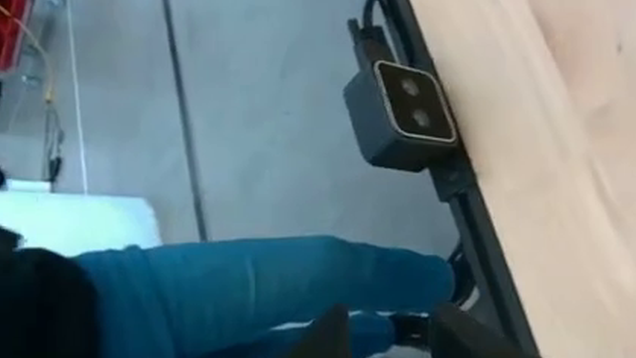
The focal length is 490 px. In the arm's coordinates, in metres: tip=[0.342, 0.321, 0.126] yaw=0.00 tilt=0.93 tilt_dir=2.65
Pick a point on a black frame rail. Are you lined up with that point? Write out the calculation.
Black frame rail: pixel (454, 179)
Going straight down, the gripper lands at: (625, 290)
Offset right in the image ≈ -0.077 m
Offset up in the image ≈ 0.051 m
Image right, in the arm's axes = (cos(yaw), sin(yaw)) = (cos(0.00), sin(0.00)) = (1.000, 0.000)
Image up, in the arm's axes = (-sin(yaw), cos(yaw)) = (0.000, 1.000)
Move = offset right × image right + offset up × image up = -0.077 × (1.000, 0.000) + 0.051 × (0.000, 1.000) = (-0.077, 0.051) m
Target = tip + move = (0.342, 0.321) + (-0.077, 0.051) = (0.265, 0.372) m
Distance to move = √((-0.077)² + 0.051²) = 0.092 m
Lined up (within 0.02 m)? 0.092 ≥ 0.02, so no
